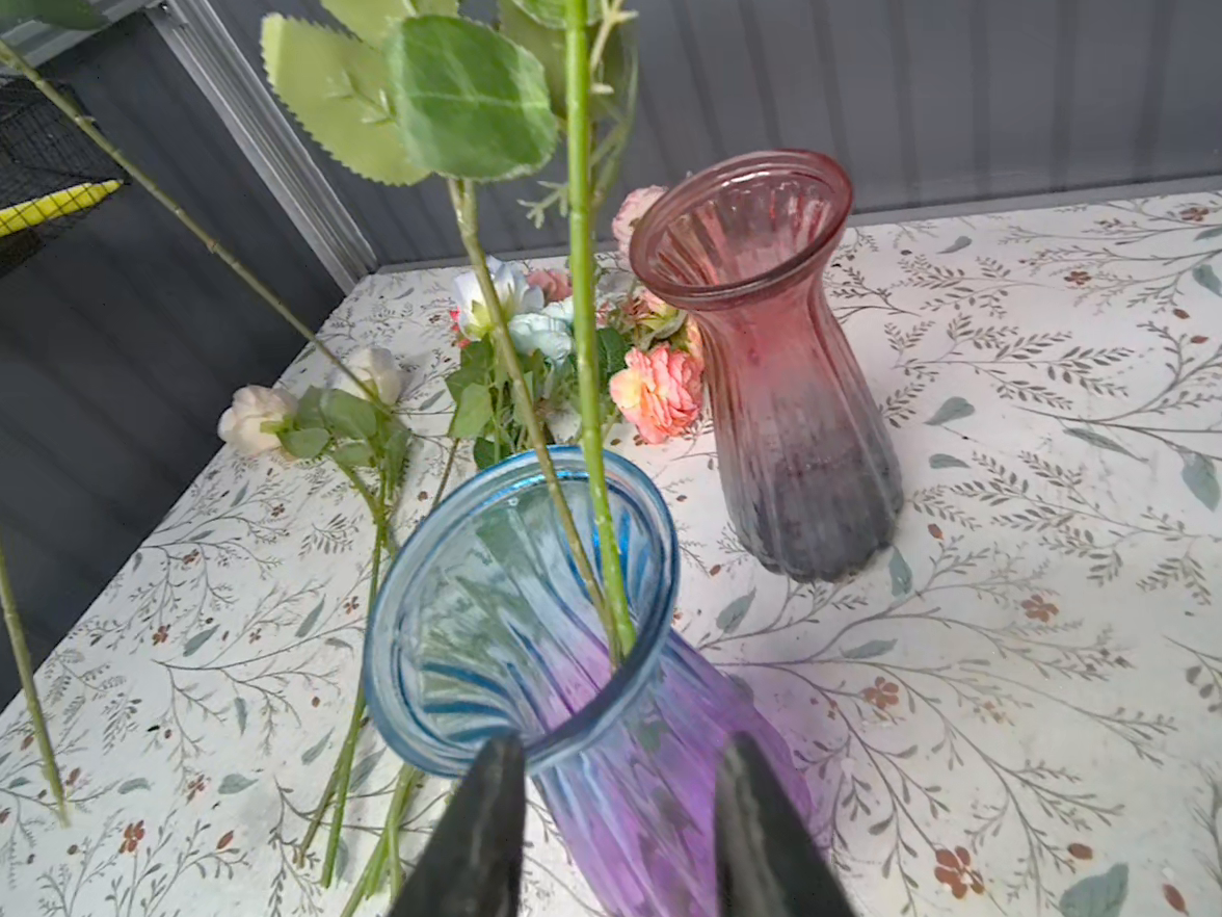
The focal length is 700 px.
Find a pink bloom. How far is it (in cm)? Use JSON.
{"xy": [660, 386], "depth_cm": 51.3}
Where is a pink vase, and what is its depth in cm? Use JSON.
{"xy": [736, 239], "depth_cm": 34.5}
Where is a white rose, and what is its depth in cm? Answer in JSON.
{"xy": [258, 408], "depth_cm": 69.2}
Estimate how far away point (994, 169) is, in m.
0.597
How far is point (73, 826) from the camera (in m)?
0.488
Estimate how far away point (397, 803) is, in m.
0.403
